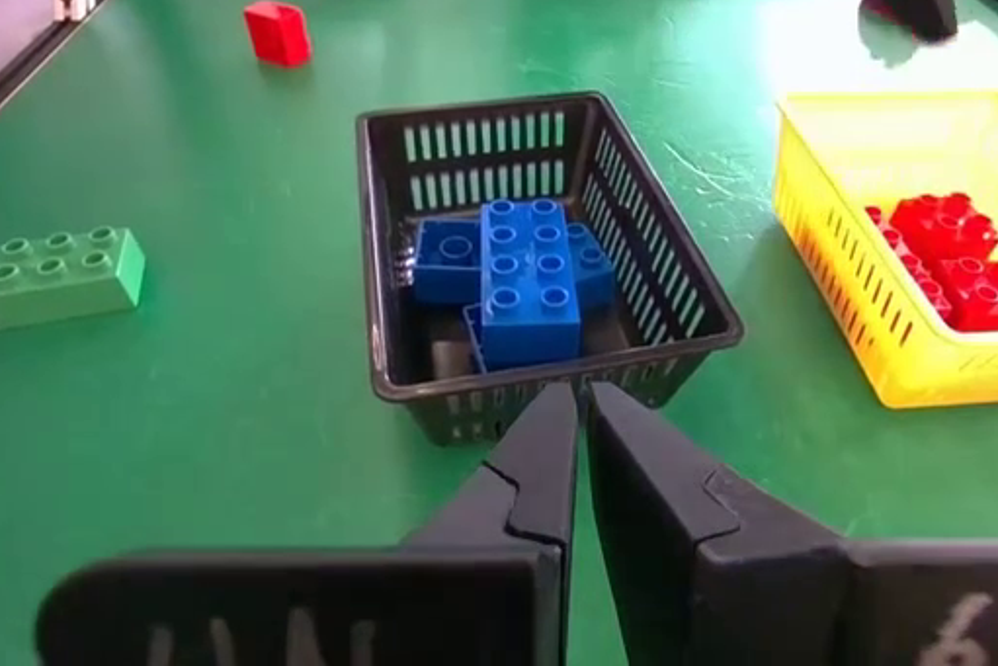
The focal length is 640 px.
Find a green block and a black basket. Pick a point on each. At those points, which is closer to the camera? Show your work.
Green block: at (40, 274), depth ≈ 24.9 cm
Black basket: at (381, 256), depth ≈ 22.2 cm
Compare the depths: 22.2 < 24.9
Closer to the camera: black basket
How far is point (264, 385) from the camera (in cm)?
24.0
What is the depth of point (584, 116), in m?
0.289
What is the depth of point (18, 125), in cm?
35.9
